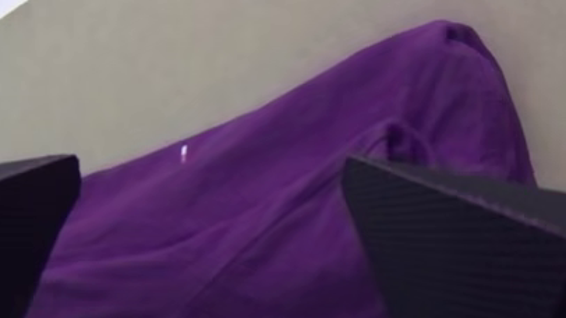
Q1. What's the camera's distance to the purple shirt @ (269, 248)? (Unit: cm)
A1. 23.1

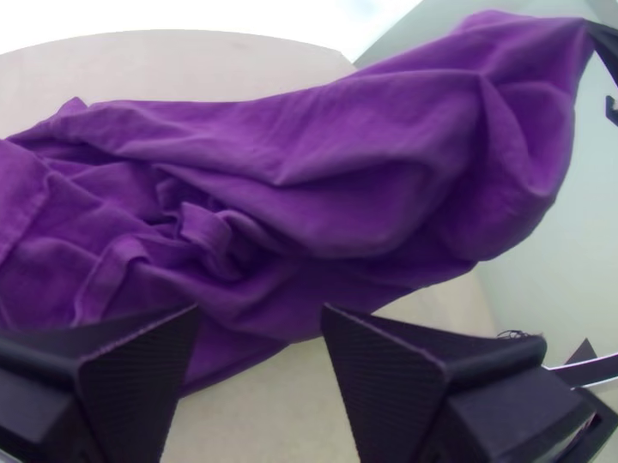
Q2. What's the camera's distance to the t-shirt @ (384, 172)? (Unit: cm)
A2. 15.6

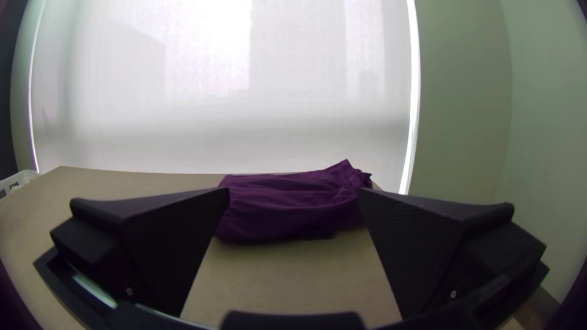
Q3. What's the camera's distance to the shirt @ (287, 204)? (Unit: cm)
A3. 30.3

